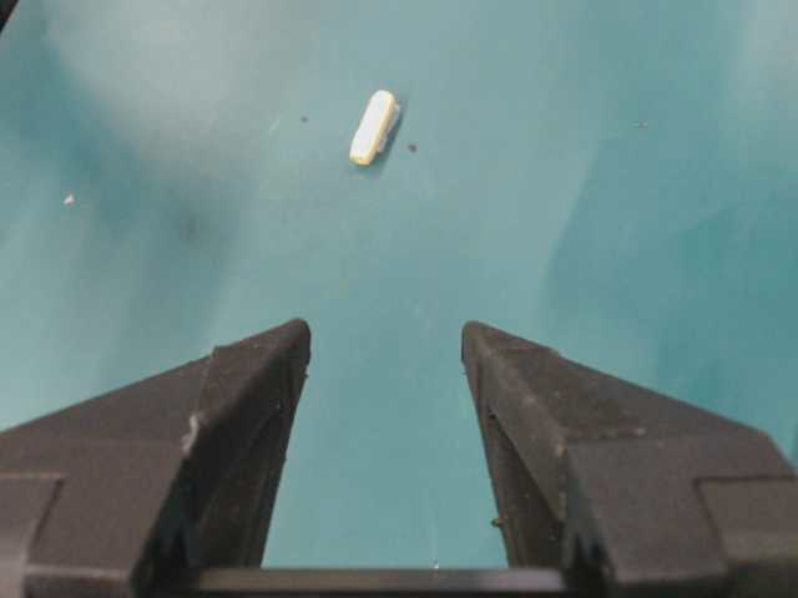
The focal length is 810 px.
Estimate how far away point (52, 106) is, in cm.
26.9
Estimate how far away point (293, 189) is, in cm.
25.9
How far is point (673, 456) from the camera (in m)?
0.08
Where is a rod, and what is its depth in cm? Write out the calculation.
Location: (373, 127)
Edge pixels: (359, 164), (391, 92)
Size in pixels = sqrt((391 - 359)^2 + (164 - 92)^2) = 79 px
True size ≈ 2.5 cm
Depth = focal length * true size / size in pixels = 810 * 2.5 / 79 = 25.6 cm
